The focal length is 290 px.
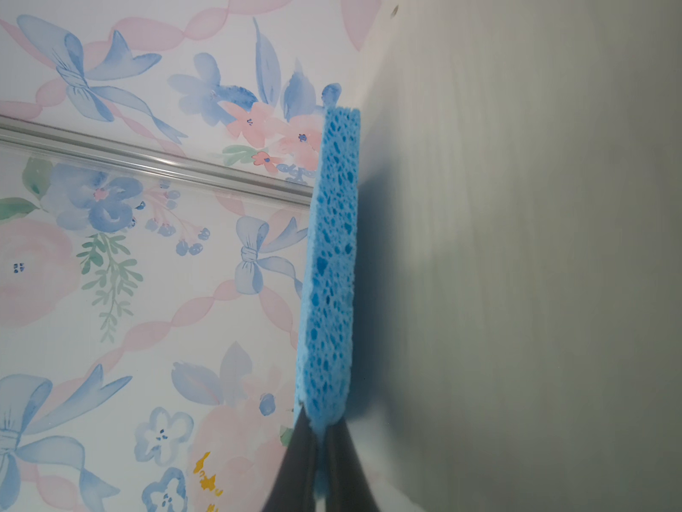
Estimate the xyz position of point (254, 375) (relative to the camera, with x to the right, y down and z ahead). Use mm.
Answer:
(-146, 185, 466)

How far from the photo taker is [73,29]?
0.306 m

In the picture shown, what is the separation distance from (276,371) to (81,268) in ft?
1.121

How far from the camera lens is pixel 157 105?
39.9 centimetres

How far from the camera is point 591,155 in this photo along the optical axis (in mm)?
50

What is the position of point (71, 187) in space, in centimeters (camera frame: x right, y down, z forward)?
(-44.5, -10.6, 44.1)

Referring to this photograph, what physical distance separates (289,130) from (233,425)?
436 millimetres

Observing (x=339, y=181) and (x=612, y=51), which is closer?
(x=612, y=51)

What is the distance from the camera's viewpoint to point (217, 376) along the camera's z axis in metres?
0.443

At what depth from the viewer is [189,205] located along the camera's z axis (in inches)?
19.92

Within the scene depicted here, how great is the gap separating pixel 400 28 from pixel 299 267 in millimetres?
457

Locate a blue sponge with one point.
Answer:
(332, 266)

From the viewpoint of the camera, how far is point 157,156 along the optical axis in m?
0.482

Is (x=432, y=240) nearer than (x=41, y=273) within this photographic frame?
Yes

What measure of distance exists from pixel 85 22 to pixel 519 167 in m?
0.460

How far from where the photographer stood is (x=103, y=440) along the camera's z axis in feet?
1.197

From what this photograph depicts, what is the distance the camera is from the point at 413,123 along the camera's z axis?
101 millimetres

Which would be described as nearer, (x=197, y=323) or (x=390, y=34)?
(x=390, y=34)
